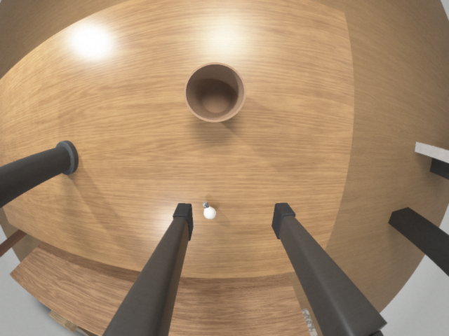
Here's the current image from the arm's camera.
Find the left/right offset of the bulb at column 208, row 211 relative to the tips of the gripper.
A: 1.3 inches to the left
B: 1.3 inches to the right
A
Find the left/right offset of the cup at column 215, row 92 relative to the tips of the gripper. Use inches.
0.7 inches to the left
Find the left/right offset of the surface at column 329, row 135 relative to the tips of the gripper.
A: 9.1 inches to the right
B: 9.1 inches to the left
A
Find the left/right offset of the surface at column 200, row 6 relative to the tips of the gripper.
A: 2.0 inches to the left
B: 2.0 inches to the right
A
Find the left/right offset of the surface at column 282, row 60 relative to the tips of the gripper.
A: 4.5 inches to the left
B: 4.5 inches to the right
B
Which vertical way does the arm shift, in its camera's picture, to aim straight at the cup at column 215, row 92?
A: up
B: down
A
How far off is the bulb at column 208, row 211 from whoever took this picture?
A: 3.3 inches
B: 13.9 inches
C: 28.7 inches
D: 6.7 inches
B
